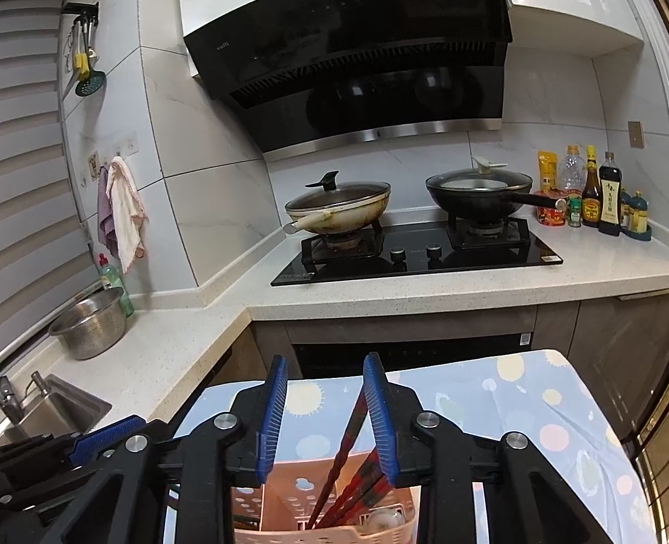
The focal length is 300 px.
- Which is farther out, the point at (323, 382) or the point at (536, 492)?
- My answer is the point at (323, 382).
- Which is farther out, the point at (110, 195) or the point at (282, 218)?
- My answer is the point at (282, 218).
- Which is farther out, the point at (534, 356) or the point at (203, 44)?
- My answer is the point at (203, 44).
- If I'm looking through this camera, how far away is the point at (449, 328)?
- 61.6 centimetres or so.
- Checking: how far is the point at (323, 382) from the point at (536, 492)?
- It's about 43.8 centimetres.
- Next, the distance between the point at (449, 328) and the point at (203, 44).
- The distance is about 101.3 centimetres.
